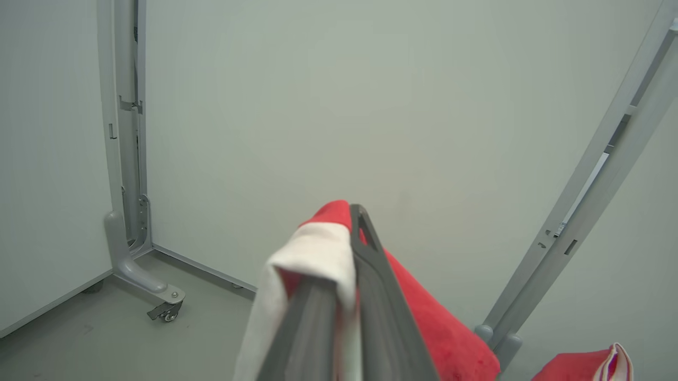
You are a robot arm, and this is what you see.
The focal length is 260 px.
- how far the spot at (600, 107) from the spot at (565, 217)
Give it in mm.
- About 210 mm, straight-line.
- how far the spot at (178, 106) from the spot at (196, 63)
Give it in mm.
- About 119 mm, straight-line.
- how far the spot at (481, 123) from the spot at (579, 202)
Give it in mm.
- About 246 mm, straight-line.
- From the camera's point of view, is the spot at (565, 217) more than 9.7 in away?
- Yes
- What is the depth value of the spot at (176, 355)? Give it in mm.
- I'd estimate 590 mm.
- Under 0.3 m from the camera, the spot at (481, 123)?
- No
